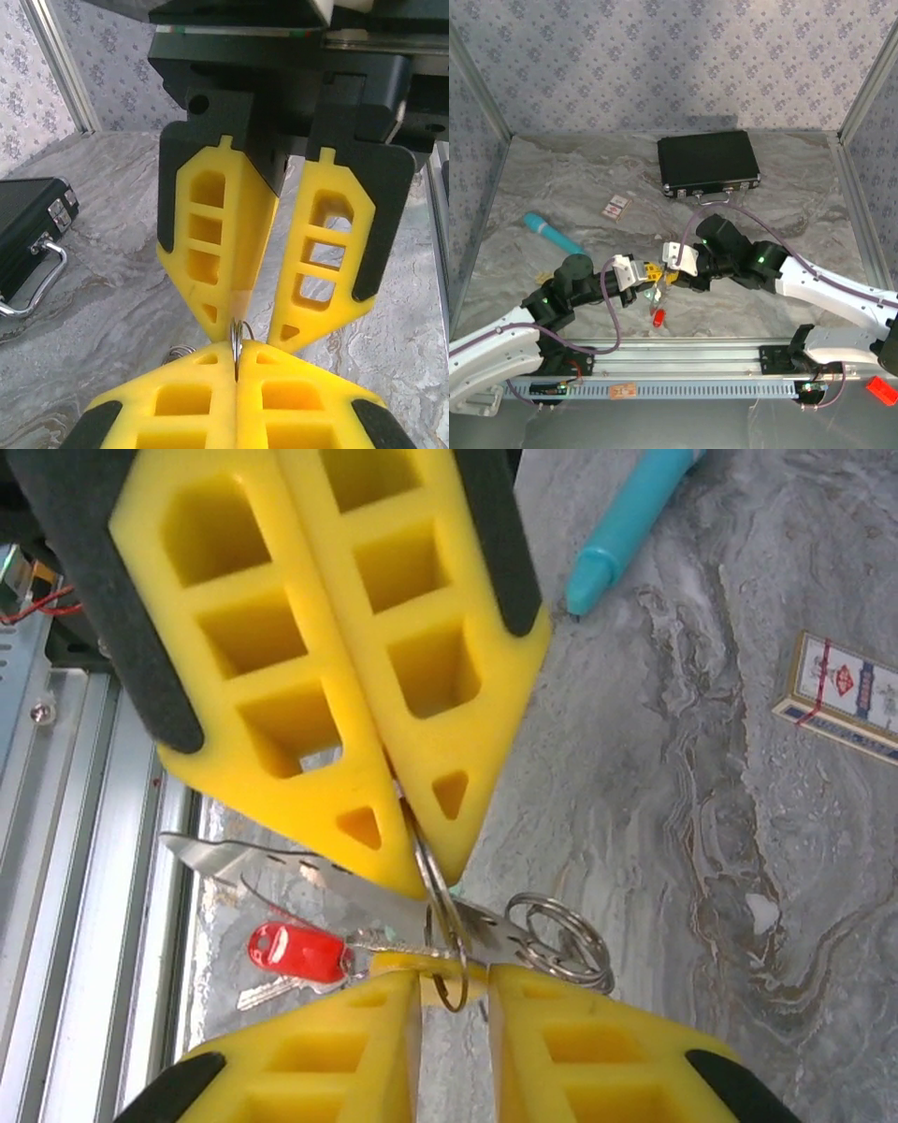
Horizontally, the glossy red tag at pixel (296, 950) is offset from the gripper to the left.
From where the picture was taken, the glossy red tag at pixel (296, 950) is about 249 mm away.
